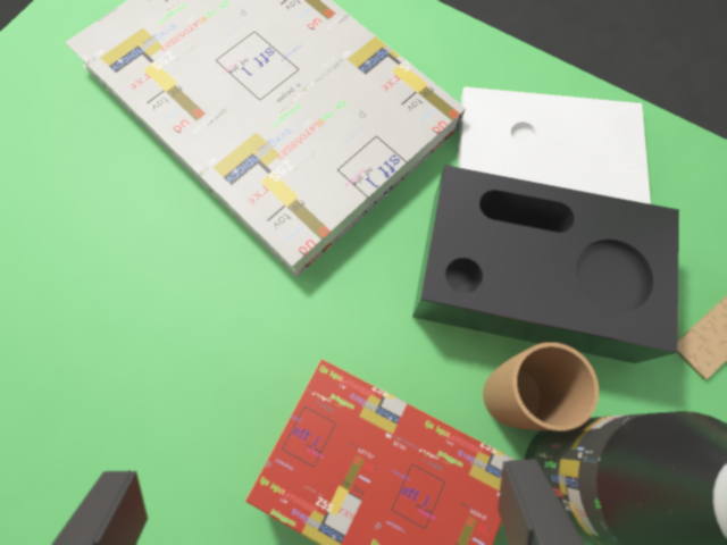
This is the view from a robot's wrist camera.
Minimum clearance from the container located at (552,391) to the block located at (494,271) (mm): 14
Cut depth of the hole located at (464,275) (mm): 15
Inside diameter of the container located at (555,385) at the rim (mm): 32
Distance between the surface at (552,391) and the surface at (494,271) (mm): 66
